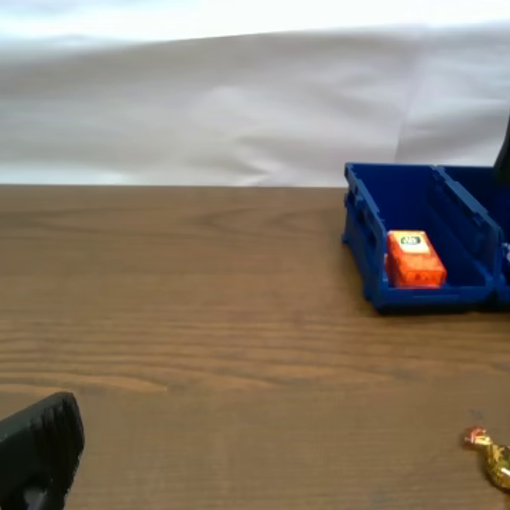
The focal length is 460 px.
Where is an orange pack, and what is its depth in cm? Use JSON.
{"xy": [414, 268], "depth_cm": 38.9}
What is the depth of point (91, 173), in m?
0.60
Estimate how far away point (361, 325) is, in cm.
39.0
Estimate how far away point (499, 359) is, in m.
0.36
